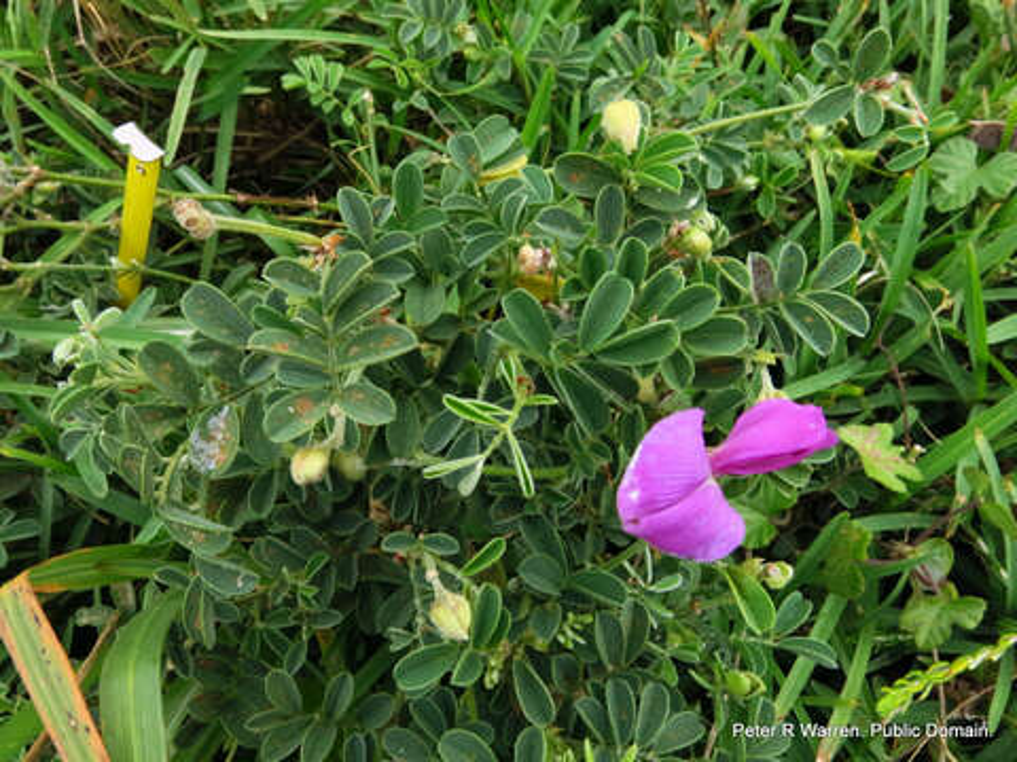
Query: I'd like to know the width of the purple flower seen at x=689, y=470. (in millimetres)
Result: Approximately 20 mm.
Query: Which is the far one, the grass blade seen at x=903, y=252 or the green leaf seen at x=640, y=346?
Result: The grass blade is further away.
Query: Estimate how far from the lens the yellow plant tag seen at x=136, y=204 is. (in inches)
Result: 11.2 in.
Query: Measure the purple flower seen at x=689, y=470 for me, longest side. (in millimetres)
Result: My estimate is 33 mm.
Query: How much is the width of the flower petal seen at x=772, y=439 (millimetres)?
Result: I'd put it at 10 mm.
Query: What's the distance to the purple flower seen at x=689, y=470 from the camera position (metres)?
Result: About 0.211 m.
